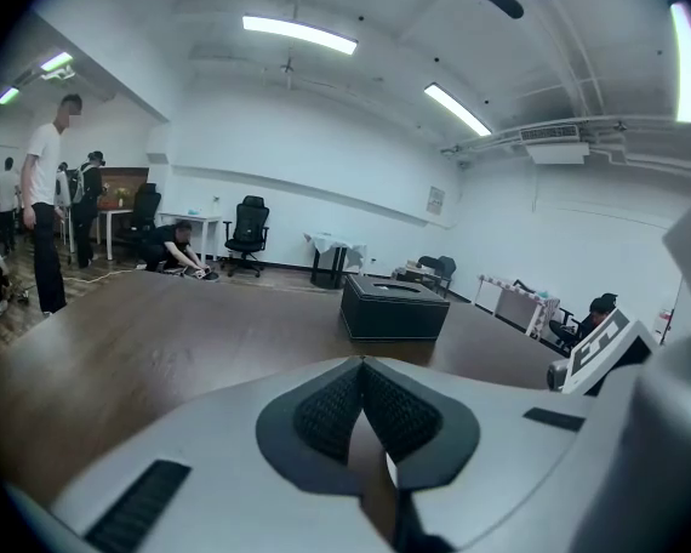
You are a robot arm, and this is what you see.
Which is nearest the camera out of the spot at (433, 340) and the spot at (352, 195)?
spot at (433, 340)
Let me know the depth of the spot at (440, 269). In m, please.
2.87
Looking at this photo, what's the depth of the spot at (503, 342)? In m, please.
0.44
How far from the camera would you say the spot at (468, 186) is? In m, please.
3.66
